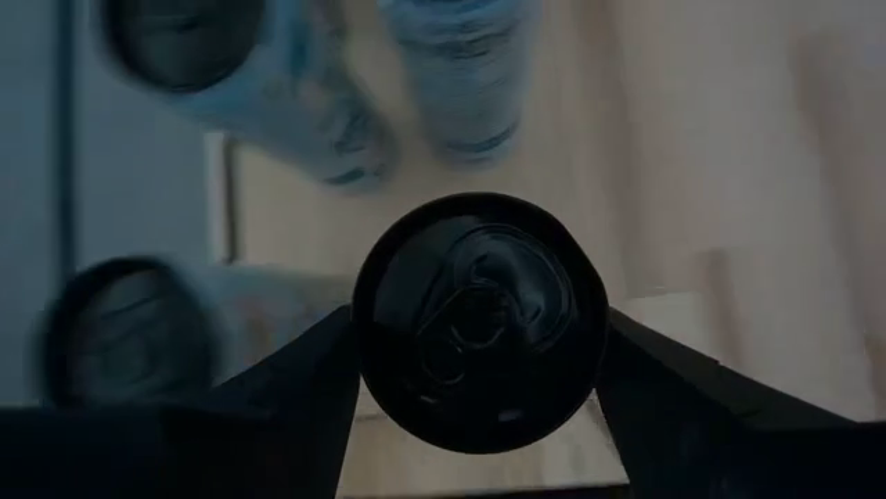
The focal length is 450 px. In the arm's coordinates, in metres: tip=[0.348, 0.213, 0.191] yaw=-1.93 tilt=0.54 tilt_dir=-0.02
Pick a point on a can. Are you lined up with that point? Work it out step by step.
Can: at (236, 57)
Going straight down, the gripper lands at: (487, 332)
Offset right in the picture ≈ -0.073 m
Offset up in the picture ≈ 0.080 m
Picture right, in the arm's axes = (cos(yaw), sin(yaw)) = (cos(-1.93), sin(-1.93)) = (-0.352, -0.936)
Picture up, in the arm's axes = (-sin(yaw), cos(yaw)) = (0.936, -0.352)
Move = offset right × picture right + offset up × picture up = -0.073 × (-0.352, -0.936) + 0.080 × (0.936, -0.352) = (0.101, 0.040) m
Goal = tip + move = (0.348, 0.213) + (0.101, 0.040) = (0.449, 0.253) m
Length of the move = √(0.101² + 0.040²) = 0.109 m
Lined up (within 0.02 m)? 0.109 ≥ 0.02, so no
